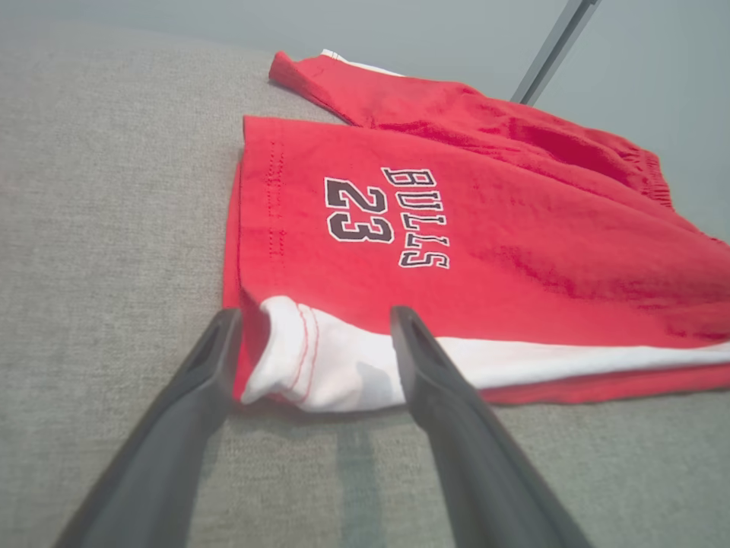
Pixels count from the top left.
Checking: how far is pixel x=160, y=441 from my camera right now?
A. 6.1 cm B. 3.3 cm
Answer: A. 6.1 cm
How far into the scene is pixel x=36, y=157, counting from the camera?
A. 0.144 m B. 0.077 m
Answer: A. 0.144 m
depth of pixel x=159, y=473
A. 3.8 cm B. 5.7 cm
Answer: B. 5.7 cm
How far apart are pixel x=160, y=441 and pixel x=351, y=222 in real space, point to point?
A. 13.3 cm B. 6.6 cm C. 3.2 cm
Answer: A. 13.3 cm
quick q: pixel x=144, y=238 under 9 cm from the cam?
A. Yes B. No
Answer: B. No
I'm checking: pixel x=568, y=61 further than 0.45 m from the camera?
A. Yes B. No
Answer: A. Yes
